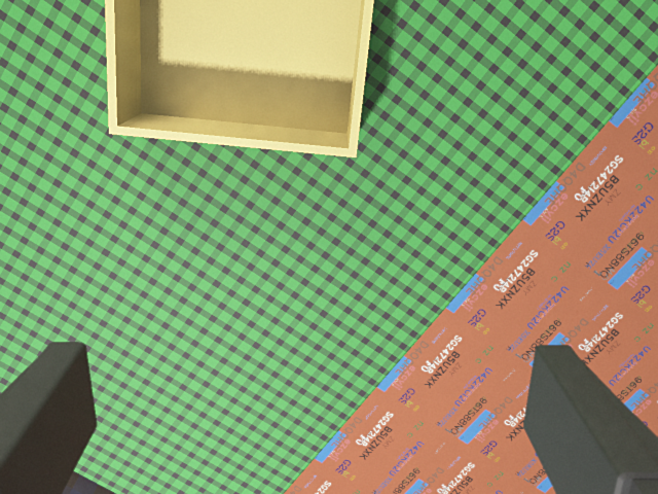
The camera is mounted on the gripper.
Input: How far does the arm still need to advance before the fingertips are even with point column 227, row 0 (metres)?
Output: 0.304 metres.
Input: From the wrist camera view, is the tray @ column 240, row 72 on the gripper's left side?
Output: Yes.
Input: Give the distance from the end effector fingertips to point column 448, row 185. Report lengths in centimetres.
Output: 31.9 centimetres.
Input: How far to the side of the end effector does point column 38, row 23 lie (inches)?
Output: Left 6.6 inches.
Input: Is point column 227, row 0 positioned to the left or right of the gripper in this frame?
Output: Left.
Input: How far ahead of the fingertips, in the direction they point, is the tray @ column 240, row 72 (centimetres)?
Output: 30.3 centimetres.
